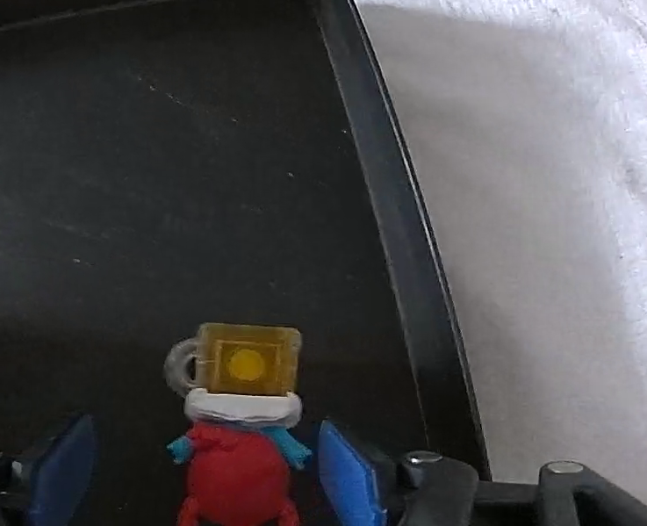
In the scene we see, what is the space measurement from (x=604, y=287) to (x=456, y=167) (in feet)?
0.21

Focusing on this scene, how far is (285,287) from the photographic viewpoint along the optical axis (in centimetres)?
19.5

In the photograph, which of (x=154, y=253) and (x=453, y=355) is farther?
(x=154, y=253)

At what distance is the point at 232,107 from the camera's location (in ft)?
0.70

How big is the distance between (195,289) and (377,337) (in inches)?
2.21

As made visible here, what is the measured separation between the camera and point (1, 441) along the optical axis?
0.542ft

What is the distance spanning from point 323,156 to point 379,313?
0.06 metres

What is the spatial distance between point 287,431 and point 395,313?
54 millimetres

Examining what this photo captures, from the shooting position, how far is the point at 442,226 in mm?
209

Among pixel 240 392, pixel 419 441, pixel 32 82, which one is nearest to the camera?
pixel 240 392

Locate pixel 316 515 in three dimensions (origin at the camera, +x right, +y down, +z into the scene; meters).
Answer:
(0.000, 0.069, 0.172)

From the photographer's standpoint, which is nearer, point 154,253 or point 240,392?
point 240,392

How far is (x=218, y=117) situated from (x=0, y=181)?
75 millimetres

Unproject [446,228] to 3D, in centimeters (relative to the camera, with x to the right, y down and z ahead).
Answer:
(4.0, -1.1, 20.9)

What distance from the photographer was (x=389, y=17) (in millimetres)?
246

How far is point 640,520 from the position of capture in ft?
0.25

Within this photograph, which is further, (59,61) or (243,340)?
(59,61)

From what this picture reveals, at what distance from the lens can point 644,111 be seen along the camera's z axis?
23.7 cm

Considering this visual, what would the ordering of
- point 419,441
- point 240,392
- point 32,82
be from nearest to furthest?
point 240,392 < point 419,441 < point 32,82

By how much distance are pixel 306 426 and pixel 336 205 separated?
0.07m

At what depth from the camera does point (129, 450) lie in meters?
0.17

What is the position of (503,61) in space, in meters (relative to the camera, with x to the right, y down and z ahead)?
(0.072, -0.077, 0.241)

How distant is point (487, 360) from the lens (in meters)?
0.19
